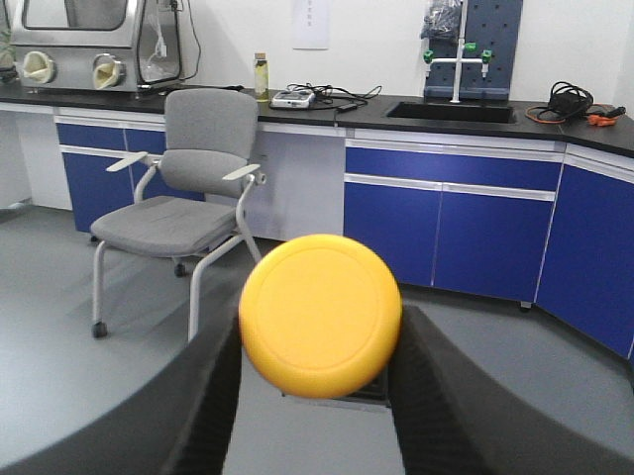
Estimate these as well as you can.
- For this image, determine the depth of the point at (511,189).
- 181.6 cm
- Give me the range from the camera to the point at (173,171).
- 203.9 cm
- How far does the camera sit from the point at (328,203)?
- 238.7 cm
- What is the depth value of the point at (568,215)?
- 175.0 cm
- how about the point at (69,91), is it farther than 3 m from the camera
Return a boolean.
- False
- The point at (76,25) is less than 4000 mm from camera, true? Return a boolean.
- True
